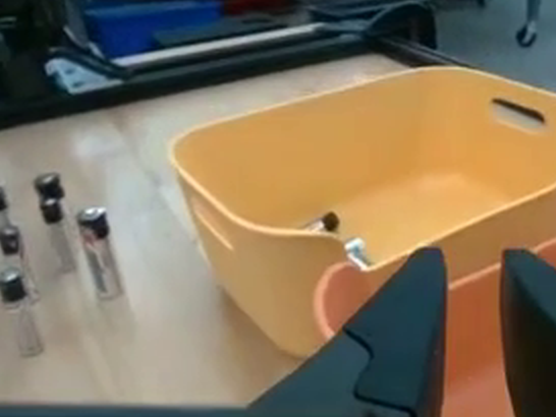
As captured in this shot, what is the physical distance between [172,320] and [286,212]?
92 millimetres

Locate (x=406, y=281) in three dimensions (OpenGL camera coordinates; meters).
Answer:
(0.018, -0.010, -0.089)

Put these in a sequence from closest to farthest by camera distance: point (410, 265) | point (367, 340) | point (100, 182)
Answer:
point (367, 340) < point (410, 265) < point (100, 182)

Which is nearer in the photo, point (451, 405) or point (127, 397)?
point (451, 405)

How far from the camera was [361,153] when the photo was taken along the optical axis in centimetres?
41.6

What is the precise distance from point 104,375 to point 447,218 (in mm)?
204

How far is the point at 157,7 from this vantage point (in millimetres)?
2676

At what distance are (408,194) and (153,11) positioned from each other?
7.837 feet

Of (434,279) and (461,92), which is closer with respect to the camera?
(434,279)

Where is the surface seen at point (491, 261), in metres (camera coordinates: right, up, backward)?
(0.106, -0.027, -0.318)

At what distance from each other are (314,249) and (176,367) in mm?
104

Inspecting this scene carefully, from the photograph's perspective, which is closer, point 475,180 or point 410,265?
point 410,265

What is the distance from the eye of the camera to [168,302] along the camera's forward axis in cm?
37.0

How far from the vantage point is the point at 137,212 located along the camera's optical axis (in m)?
0.466

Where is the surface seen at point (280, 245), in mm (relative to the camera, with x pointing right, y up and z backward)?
(2, -14, -261)

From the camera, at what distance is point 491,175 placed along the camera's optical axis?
1.322 feet

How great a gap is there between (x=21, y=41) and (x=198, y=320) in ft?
1.293

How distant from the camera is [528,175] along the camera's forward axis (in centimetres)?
37.3

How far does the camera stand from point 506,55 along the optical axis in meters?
3.358

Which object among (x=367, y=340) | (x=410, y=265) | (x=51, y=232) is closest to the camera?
(x=367, y=340)

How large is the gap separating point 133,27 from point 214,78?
2.027m

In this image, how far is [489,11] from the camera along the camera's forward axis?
13.698 ft

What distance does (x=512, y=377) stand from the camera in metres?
0.092
